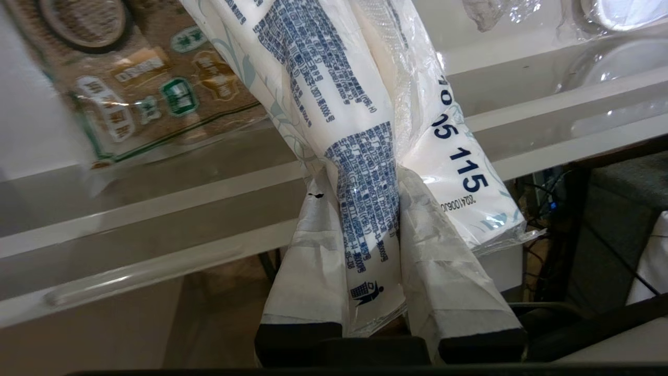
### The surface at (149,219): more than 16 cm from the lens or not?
Yes.

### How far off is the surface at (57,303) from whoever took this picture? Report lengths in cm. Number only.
21.2

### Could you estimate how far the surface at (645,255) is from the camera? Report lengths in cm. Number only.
94.3

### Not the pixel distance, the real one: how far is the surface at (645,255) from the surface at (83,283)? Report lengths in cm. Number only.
127.1

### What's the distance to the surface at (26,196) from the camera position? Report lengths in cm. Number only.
36.2

